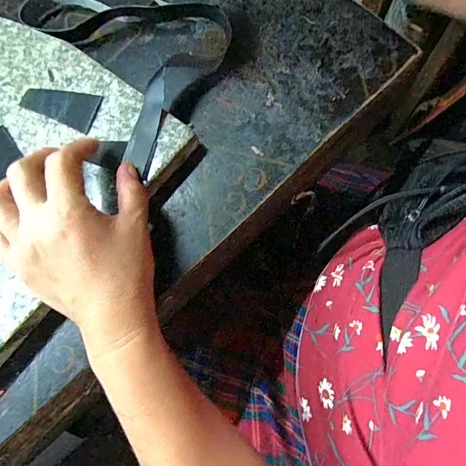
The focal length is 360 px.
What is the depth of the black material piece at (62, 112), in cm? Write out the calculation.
Edge pixels: (28, 89), (95, 118)
Actual size ≈ 5.9 cm
Apparent size = √((95 − 28)² + (118 − 89)²) = 73 px
Distance = focal length × actual size / apparent size = 360 × 5.9 / 73 = 29.1 cm
